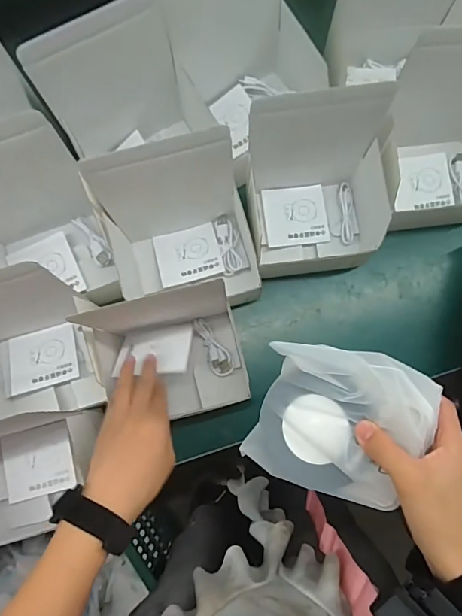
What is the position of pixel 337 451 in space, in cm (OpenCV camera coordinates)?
(8.7, 11.7, 34.8)

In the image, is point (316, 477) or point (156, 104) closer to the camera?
point (316, 477)

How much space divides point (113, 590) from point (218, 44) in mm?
1191

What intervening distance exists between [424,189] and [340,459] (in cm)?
41.8

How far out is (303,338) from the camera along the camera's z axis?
59.3 centimetres

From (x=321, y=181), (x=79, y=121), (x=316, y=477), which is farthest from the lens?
(x=321, y=181)

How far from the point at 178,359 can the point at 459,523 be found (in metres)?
0.316

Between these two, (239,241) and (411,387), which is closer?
(411,387)

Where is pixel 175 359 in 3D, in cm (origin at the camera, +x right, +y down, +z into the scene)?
(-6.0, 5.9, 49.9)

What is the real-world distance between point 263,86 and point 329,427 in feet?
1.549

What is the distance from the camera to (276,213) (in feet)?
1.978

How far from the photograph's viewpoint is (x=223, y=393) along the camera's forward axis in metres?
0.561

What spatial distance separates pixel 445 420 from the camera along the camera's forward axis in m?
0.344

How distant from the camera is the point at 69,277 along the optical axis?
23.02 inches

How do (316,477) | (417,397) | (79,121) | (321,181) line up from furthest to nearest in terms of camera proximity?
(321,181) → (79,121) → (316,477) → (417,397)

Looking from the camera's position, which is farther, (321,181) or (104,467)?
(321,181)

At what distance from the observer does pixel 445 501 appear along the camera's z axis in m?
0.307

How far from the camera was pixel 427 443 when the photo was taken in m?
0.338

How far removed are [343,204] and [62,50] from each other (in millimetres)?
353

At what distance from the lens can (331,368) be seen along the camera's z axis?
35.4 cm

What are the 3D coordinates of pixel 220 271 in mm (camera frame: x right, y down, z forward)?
(-11, -44, 576)

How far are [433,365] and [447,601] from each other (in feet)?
1.210

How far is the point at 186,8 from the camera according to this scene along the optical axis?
0.485 m
